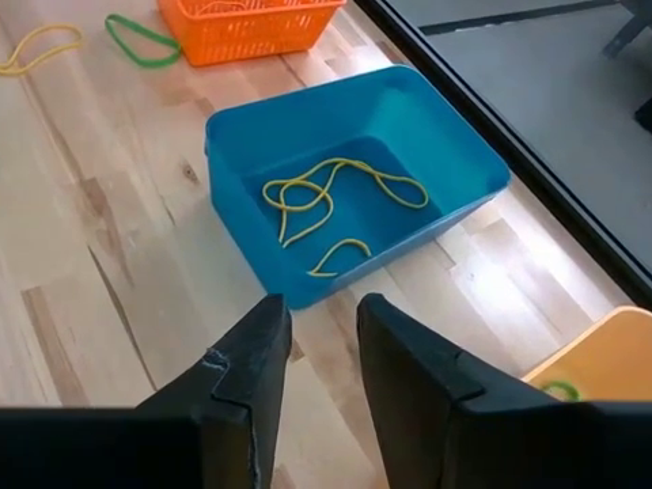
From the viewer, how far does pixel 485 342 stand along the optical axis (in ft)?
1.049

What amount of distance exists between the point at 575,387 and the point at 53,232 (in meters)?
0.358

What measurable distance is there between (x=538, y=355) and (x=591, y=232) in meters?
0.132

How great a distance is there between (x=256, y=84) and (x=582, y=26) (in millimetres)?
2951

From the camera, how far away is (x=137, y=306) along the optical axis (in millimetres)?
257

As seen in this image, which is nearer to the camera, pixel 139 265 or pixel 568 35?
pixel 139 265

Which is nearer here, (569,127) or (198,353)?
(198,353)

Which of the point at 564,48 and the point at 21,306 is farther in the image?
the point at 564,48

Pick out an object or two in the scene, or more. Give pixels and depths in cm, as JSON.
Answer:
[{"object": "blue basket", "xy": [357, 190], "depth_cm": 35.3}]

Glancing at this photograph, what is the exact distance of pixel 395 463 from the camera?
8.3cm

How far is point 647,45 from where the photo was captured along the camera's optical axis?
2.737m

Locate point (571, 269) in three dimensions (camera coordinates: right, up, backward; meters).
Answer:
(0.201, -0.021, -0.382)

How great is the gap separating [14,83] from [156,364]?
24.3 centimetres

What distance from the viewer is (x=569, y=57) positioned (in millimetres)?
2410

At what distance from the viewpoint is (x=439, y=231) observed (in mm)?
319

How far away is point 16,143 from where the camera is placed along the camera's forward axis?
0.936 ft

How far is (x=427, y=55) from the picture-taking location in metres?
0.451

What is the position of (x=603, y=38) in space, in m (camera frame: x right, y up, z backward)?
(1.580, 1.176, -2.638)
